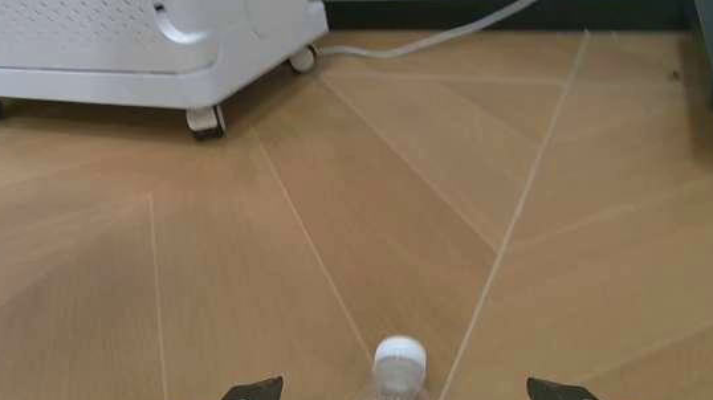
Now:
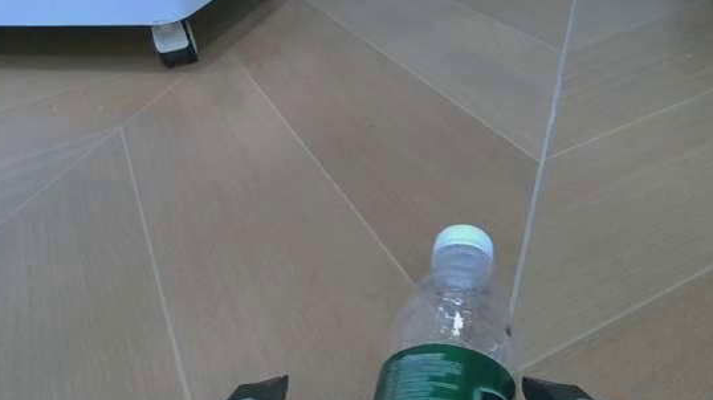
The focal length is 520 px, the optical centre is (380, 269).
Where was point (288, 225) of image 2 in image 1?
[275, 294]
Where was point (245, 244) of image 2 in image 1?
[237, 308]
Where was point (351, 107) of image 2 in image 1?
[347, 189]
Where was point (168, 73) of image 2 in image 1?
[197, 146]
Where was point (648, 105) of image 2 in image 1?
[606, 203]
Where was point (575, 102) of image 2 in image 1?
[542, 197]
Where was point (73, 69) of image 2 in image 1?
[119, 137]
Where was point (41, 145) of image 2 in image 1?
[83, 205]
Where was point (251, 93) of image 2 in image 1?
[264, 170]
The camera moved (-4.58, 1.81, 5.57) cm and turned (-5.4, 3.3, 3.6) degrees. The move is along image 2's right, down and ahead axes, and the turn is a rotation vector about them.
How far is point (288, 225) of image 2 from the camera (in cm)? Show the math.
In image 1: (275, 294)
Lens distortion: small
With the camera's turn undone = (275, 294) rotated by (5.4, -3.3, -3.6) degrees = (244, 253)
Disparity in x = 244 - 288 = -44 px
Pixels from centre = 244 - 380 = -136 px
Depth = (focal length · move right - pixels from centre · move ahead) / disparity = (520 · (-4.58) - (-136) · 5.57) / (-44) = (-2381.6 - (-757.52)) / (-44) = -1624.08 / (-44) = 36.9 cm
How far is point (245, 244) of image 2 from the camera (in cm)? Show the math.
In image 1: (237, 308)
Lens distortion: small
With the camera's turn undone = (237, 308) rotated by (5.4, -3.3, -3.6) degrees = (206, 269)
Disparity in x = 206 - 245 = -39 px
Pixels from centre = 206 - 380 = -174 px
Depth = (focal length · move right - pixels from centre · move ahead) / disparity = (520 · (-4.58) - (-174) · 5.57) / (-39) = (-2381.6 - (-969.18)) / (-39) = -1412.42 / (-39) = 36.2 cm
